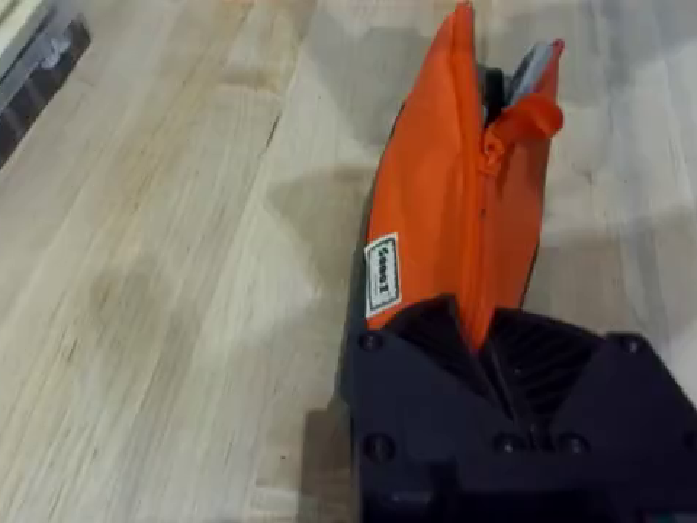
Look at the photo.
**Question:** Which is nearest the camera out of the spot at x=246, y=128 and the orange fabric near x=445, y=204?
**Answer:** the orange fabric near x=445, y=204

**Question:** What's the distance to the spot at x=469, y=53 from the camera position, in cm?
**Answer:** approx. 21.6 centimeters

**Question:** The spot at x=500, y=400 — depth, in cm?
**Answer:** approx. 15.3 centimeters

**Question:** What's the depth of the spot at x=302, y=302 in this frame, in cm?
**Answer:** approx. 28.1 centimeters

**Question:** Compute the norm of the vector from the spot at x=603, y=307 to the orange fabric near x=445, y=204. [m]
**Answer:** approx. 0.157 meters

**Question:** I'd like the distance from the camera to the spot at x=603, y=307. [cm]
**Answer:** approx. 30.2 centimeters

